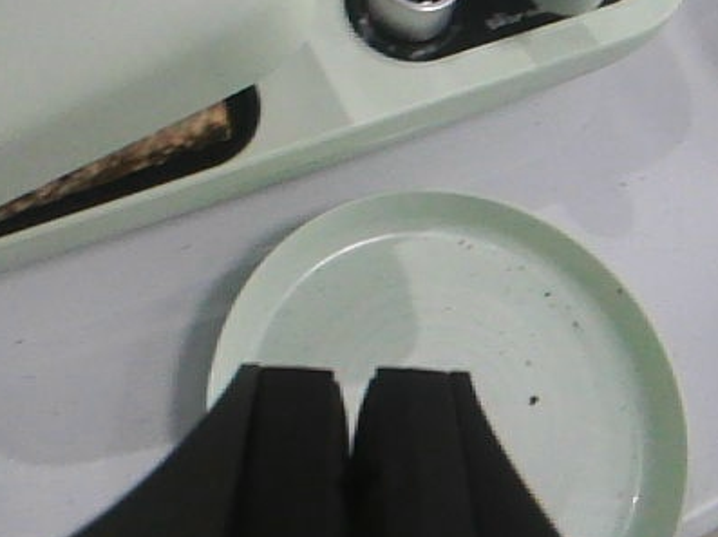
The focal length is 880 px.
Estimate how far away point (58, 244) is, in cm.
30.8
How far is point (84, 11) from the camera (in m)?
0.248
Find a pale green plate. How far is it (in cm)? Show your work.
Location: (445, 281)
Endpoints: (267, 254), (686, 469)
Size in the image = sqrt((686 - 267)^2 + (469 - 254)^2) = 471 px
Physical size ≈ 17.9 cm
Distance = focal length * physical size / size in the image = 880 * 17.9 / 471 = 33.4 cm
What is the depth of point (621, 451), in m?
0.350
